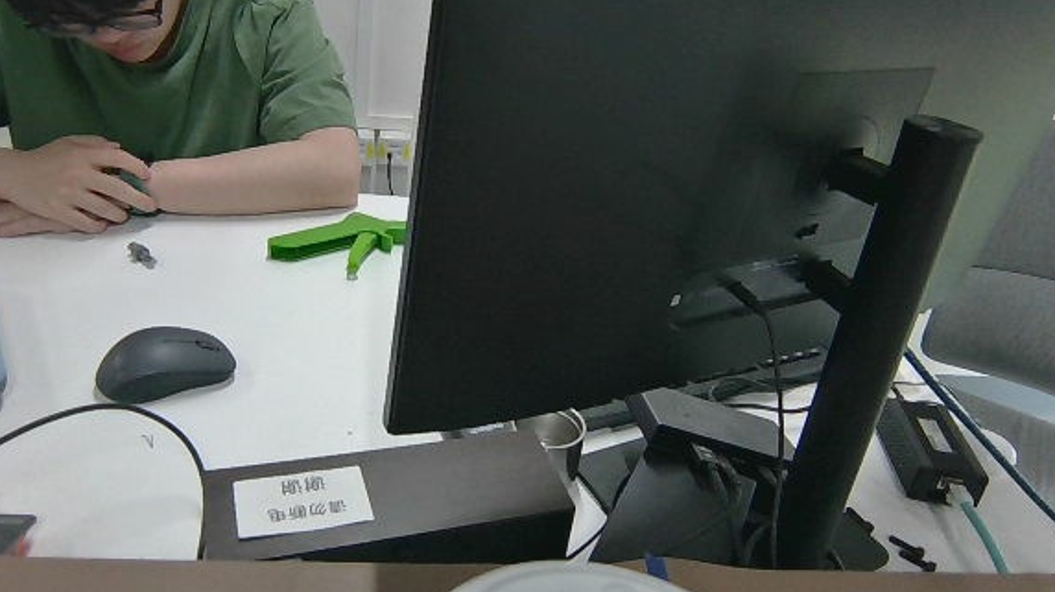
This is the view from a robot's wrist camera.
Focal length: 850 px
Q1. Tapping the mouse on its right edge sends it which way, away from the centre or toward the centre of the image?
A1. away from the centre

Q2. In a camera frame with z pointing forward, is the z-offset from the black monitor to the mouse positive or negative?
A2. positive

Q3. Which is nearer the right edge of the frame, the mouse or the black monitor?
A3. the black monitor

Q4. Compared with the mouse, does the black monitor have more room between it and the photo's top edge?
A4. no

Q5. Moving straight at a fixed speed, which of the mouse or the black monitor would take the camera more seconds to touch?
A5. the mouse

